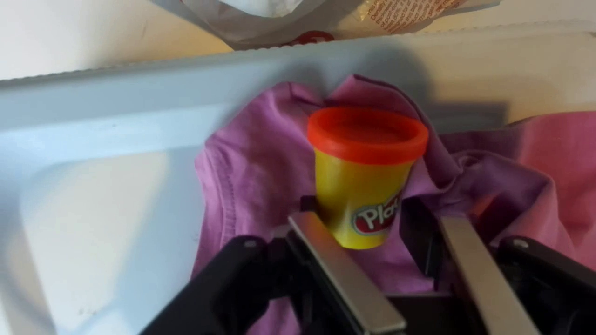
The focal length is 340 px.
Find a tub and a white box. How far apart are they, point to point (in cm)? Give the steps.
Tub: at (356, 186), depth ~ 13.4 cm
White box: at (116, 111), depth ~ 17.2 cm
Offset across the image ~ 12.0 cm
Depth offset = 17.2 - 13.4 = 3.8 cm
Distance = sqrt(offset across the image**2 + depth offset**2) = sqrt(12.0**2 + 3.8**2) = 12.6 cm
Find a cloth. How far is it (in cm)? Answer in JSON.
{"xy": [265, 153], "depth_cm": 17.5}
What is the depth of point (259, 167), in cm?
17.2
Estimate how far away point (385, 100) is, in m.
0.164
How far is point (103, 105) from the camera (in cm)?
17.0
